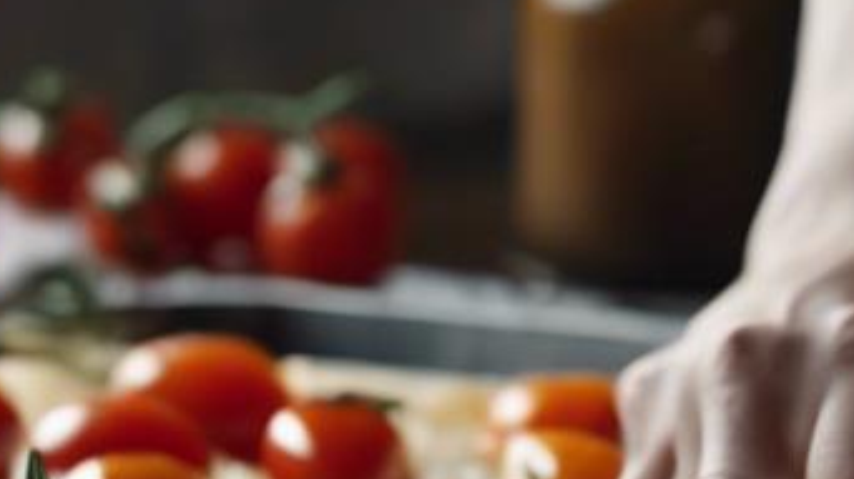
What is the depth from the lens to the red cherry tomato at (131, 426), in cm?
60.9
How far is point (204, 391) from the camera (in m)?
0.644
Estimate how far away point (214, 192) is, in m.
0.987
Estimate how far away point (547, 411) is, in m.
0.625
